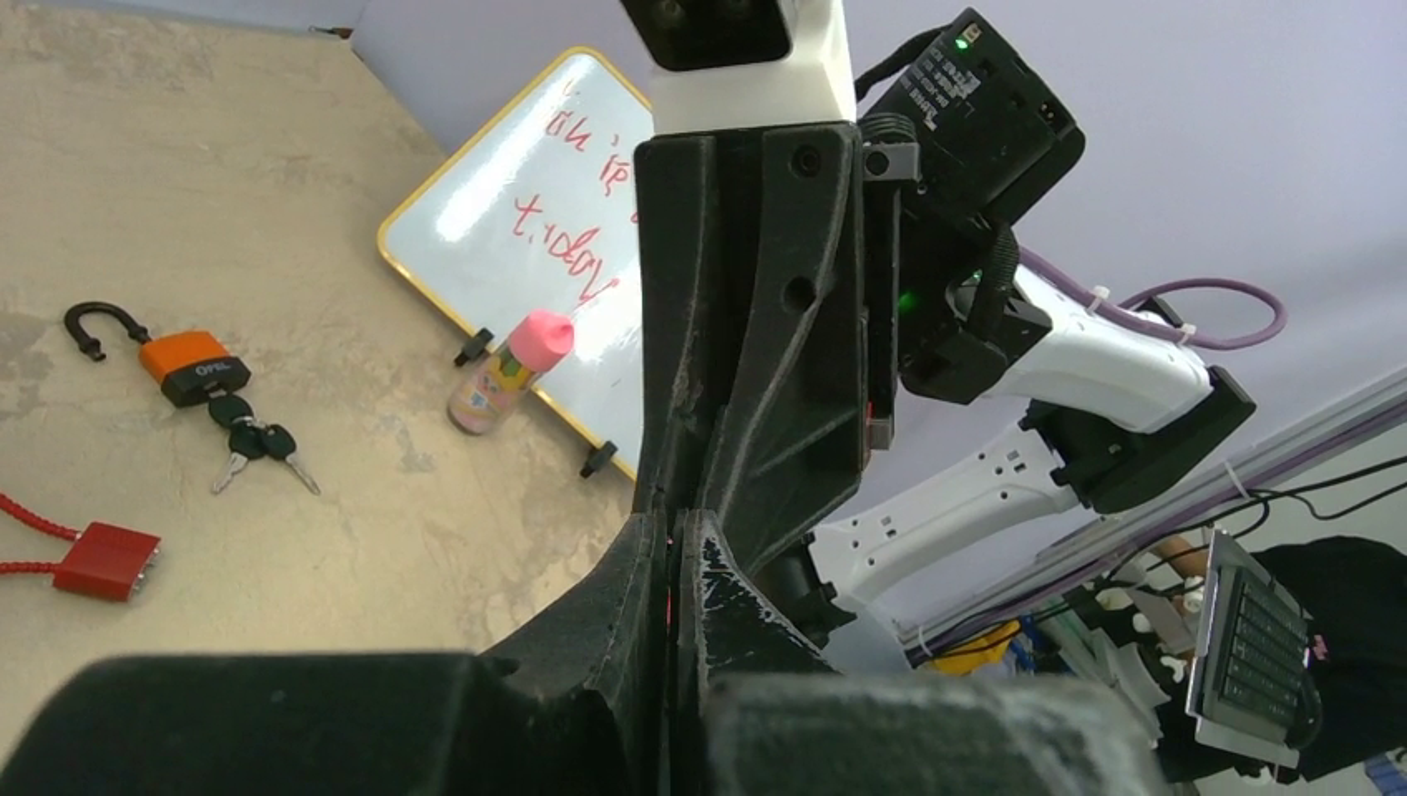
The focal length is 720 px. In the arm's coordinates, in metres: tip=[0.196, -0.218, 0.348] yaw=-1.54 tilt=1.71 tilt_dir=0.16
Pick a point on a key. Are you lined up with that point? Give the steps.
Key: pixel (281, 446)
Where the gripper would land if lowered straight down: below the picture
Offset right in the picture: about -0.075 m
Offset up in the picture: about 0.249 m
Picture right, in the arm's axes = (cos(yaw), sin(yaw)) = (cos(-1.54), sin(-1.54)) = (0.031, -1.000)
Picture up, in the arm's axes = (-sin(yaw), cos(yaw)) = (1.000, 0.031)
Move = offset right * picture right + offset up * picture up = -0.075 * (0.031, -1.000) + 0.249 * (1.000, 0.031) = (0.247, 0.083) m
Target = tip + move = (0.196, -0.218) + (0.247, 0.083) = (0.443, -0.135) m
Length of the move = sqrt(0.247^2 + 0.083^2) = 0.261 m
Lined up (within 0.02 m)? 0.261 >= 0.02, so no
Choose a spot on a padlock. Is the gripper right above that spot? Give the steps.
Padlock: pixel (198, 372)
Where the gripper would land if lowered straight down: below the picture
Offset right in the picture: about -0.138 m
Offset up in the picture: about 0.255 m
Picture right, in the arm's axes = (cos(yaw), sin(yaw)) = (cos(-1.54), sin(-1.54)) = (0.031, -1.000)
Picture up, in the arm's axes = (-sin(yaw), cos(yaw)) = (1.000, 0.031)
Move = offset right * picture right + offset up * picture up = -0.138 * (0.031, -1.000) + 0.255 * (1.000, 0.031) = (0.251, 0.146) m
Target = tip + move = (0.196, -0.218) + (0.251, 0.146) = (0.447, -0.072) m
Length of the move = sqrt(0.251^2 + 0.146^2) = 0.290 m
Lined up (within 0.02 m)? 0.290 >= 0.02, so no
